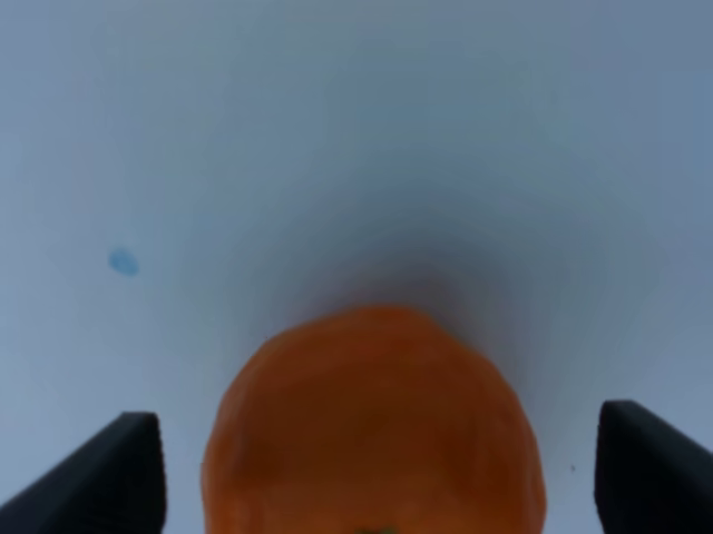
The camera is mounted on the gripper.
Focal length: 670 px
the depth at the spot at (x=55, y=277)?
7.1 in.

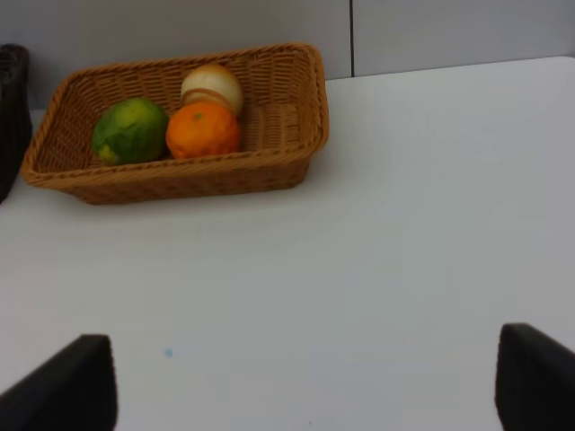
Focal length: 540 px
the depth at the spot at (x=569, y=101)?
23.8 in.

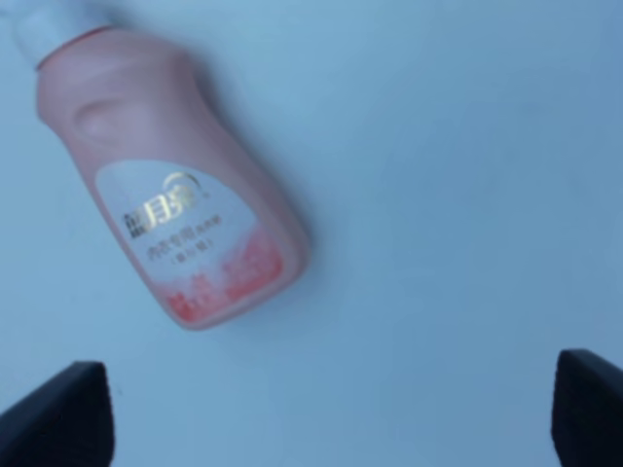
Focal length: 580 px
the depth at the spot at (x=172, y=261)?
7.1 in.

